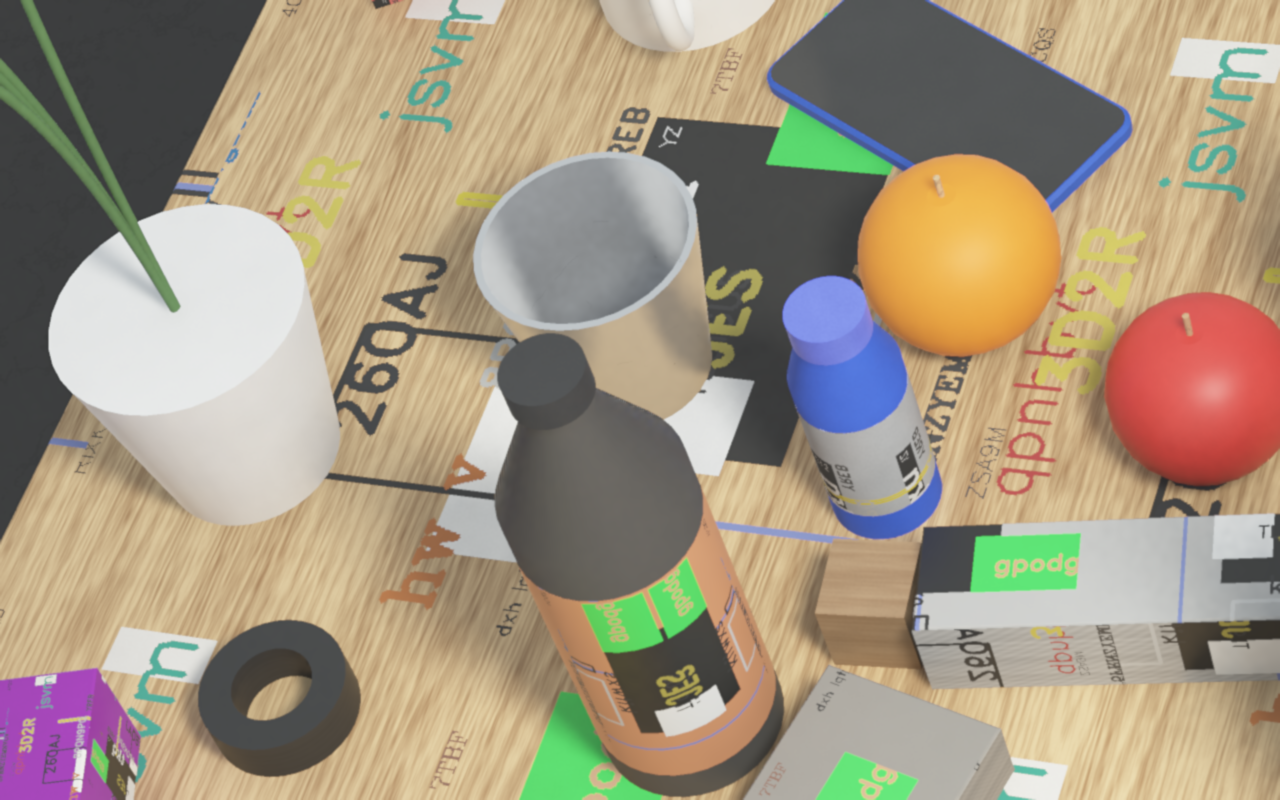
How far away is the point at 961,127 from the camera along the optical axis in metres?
1.568

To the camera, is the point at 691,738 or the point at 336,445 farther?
the point at 336,445

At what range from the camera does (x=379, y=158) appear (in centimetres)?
165.1

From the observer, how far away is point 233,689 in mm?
1475

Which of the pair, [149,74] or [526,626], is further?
[149,74]

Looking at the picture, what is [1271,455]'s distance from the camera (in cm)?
141.6

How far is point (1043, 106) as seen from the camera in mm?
1564

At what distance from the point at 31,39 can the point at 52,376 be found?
1.148ft

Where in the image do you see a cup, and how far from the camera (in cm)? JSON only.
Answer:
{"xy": [599, 267], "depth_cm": 154.4}

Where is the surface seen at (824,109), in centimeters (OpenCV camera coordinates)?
(7.5, -11.8, 159.2)

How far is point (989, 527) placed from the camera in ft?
4.607

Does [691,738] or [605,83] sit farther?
[605,83]

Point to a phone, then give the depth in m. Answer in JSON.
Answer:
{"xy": [947, 94], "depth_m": 1.581}

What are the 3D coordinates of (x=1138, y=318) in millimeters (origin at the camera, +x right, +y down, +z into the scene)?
(181, -30, 1424)

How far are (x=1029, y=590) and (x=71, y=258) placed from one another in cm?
161.0

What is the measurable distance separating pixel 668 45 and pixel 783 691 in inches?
11.93

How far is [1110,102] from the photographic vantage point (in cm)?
155.6

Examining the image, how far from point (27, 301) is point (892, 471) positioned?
5.042ft

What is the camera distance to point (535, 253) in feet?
5.005
